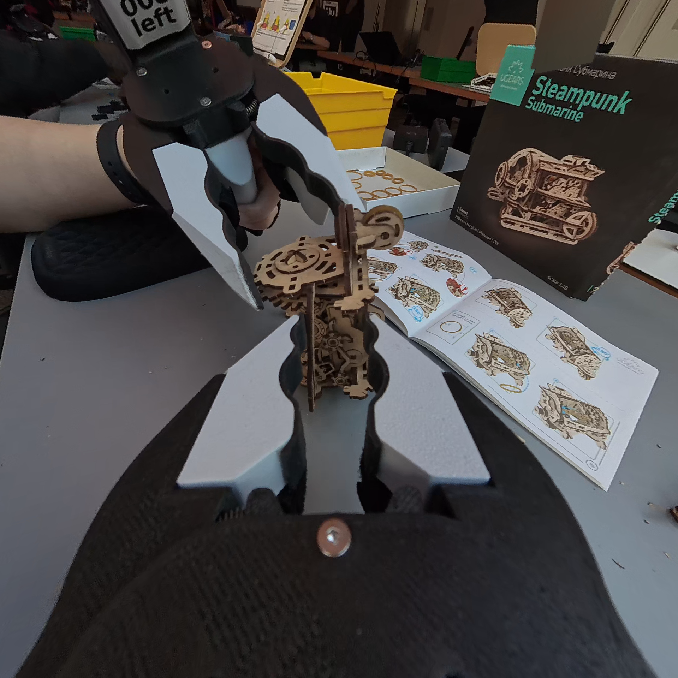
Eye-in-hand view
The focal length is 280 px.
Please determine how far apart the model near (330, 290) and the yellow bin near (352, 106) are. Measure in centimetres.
47.1 centimeters
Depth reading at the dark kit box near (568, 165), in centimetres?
25.9 centimeters
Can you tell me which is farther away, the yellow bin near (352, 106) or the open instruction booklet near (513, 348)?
The yellow bin
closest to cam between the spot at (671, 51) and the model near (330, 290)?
The model near (330, 290)
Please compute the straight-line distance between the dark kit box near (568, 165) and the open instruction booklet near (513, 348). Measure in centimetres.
18.1 centimeters
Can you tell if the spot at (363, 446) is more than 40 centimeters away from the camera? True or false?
False
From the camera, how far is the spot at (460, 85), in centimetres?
171.2 centimeters
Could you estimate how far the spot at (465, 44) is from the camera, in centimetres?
262.1 centimeters
